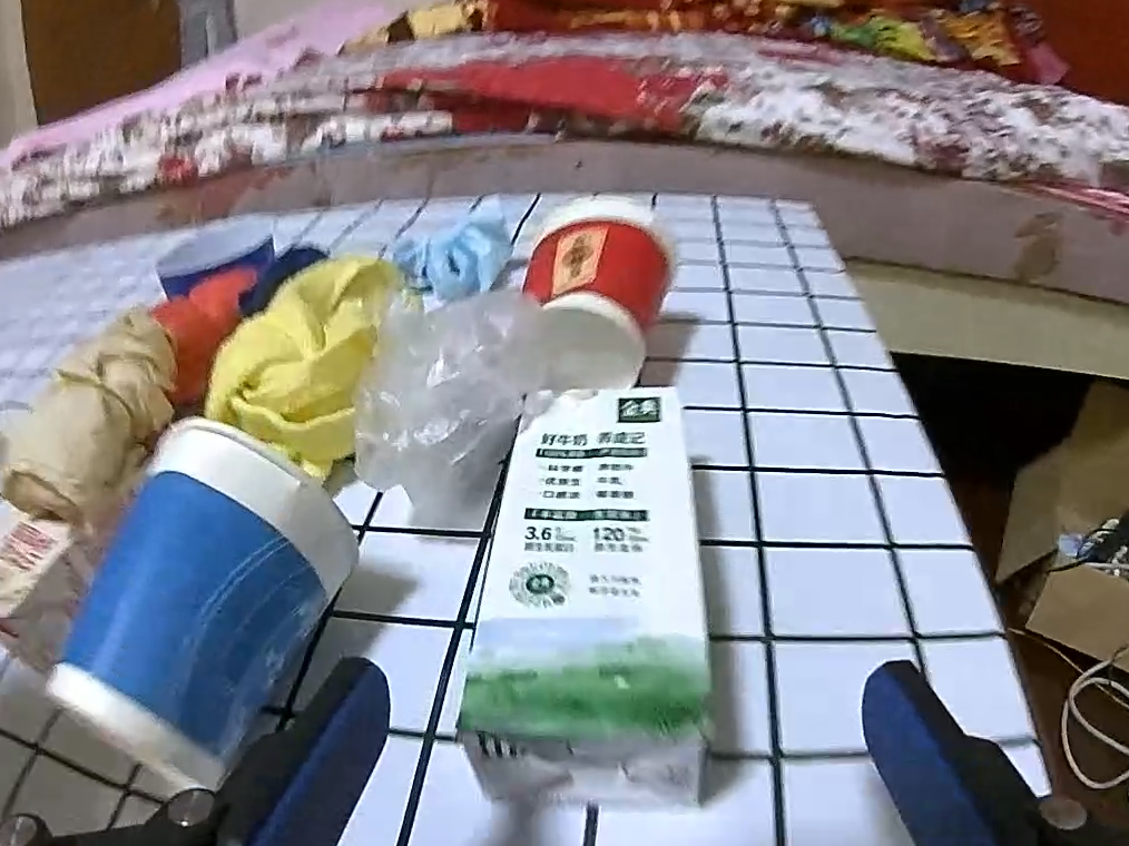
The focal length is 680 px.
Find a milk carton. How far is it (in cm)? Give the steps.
Position in the image: (595, 593)
Edges: (479, 596), (705, 596)
Size in the image = 705 - 479 = 226 px
Physical size ~ 5.2 cm
Distance = focal length * physical size / size in the image = 680 * 5.2 / 226 = 15.6 cm
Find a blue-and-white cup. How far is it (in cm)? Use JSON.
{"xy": [214, 593], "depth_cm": 14.3}
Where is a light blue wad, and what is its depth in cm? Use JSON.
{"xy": [459, 256], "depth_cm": 35.8}
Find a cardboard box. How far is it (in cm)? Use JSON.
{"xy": [1107, 518], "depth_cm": 78.9}
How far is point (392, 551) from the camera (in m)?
0.221
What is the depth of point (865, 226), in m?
0.568
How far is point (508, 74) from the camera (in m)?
0.539
